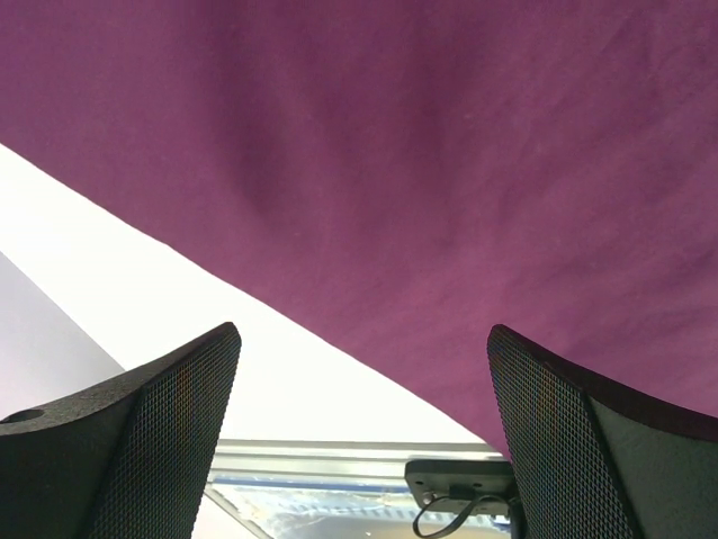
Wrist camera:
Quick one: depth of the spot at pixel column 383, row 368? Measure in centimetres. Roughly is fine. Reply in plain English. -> The camera is 24 cm from the spot at pixel column 383, row 368.
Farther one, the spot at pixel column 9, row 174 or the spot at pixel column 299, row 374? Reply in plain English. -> The spot at pixel column 299, row 374, by depth.
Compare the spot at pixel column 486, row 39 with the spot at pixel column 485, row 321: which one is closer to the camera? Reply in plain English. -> The spot at pixel column 486, row 39, by the look of it.
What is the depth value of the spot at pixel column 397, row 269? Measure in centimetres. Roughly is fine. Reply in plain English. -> That's 19 cm.
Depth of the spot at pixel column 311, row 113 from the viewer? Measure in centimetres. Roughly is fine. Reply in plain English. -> 15 cm or so.
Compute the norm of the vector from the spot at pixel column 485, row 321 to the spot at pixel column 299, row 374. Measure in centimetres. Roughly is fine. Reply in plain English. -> They're about 12 cm apart.
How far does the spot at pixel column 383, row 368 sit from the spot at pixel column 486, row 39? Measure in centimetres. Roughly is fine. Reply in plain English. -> It's about 17 cm.
